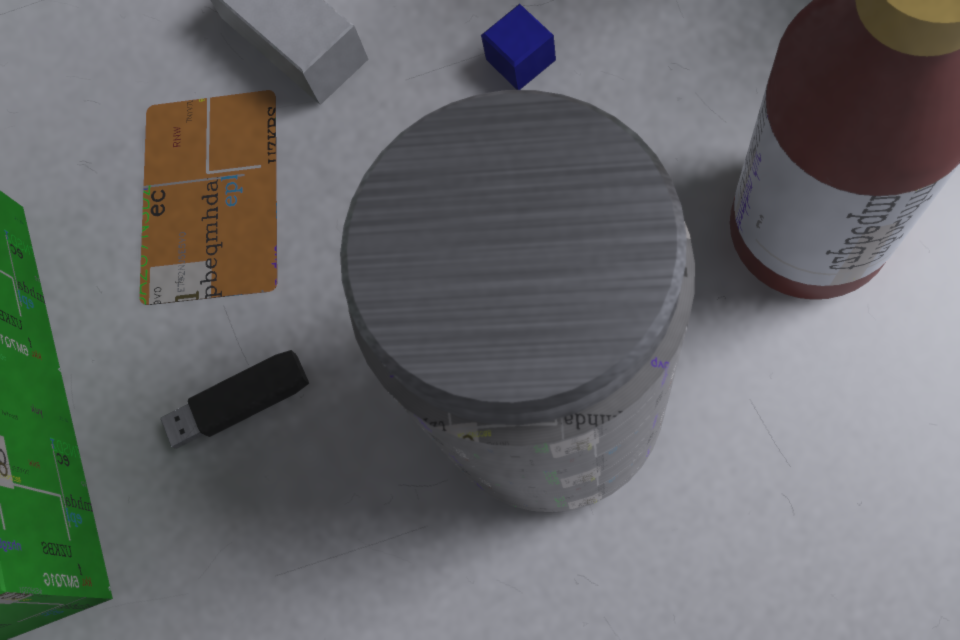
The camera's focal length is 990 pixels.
camera range to the jar at (x=523, y=291) - 20.2cm
the USB stick at (x=236, y=399) depth (from camera) - 35.3cm
more remote of the spot at pixel (x=833, y=11) and the card at (x=209, y=199) - The card at (x=209, y=199)
the block at (x=519, y=47) distance from the spot at pixel (x=587, y=457) - 18.6cm
Distance (the jar at (x=523, y=291), the USB stick at (x=236, y=399)) - 18.1cm
foreground pick, the spot at pixel (x=884, y=208) vs the block at (x=519, y=47) - The spot at pixel (x=884, y=208)
the spot at pixel (x=615, y=425) distance to camera - 22.1cm
range to the spot at pixel (x=233, y=7) - 38.4cm
